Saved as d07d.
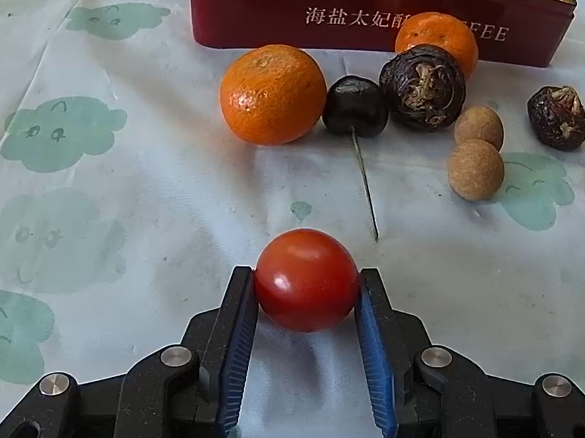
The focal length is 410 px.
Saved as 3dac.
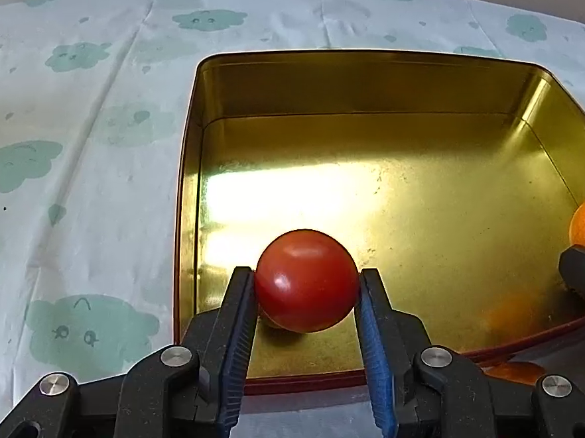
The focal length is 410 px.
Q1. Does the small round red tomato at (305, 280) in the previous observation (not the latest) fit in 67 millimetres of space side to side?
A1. Yep

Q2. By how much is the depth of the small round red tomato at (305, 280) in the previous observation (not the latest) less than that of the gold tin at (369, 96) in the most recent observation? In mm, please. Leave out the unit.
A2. 148

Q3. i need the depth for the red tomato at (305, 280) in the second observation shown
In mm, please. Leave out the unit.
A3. 103

